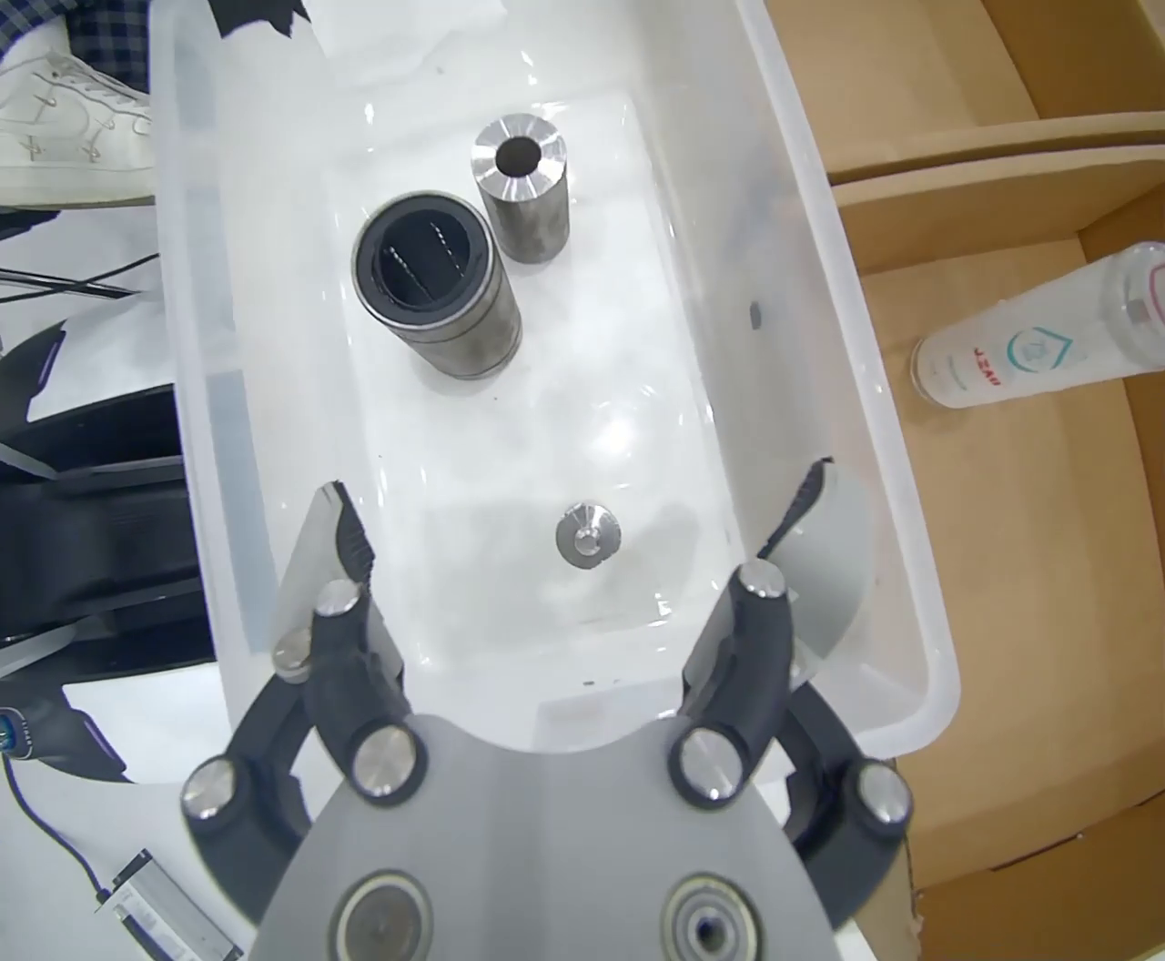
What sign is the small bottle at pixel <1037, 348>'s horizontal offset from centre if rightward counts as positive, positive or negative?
Positive.

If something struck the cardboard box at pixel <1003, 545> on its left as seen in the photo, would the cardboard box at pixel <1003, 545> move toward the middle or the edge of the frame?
The edge.

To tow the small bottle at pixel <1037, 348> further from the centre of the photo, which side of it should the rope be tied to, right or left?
Right.

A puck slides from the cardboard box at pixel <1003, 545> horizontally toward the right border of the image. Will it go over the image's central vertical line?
No.

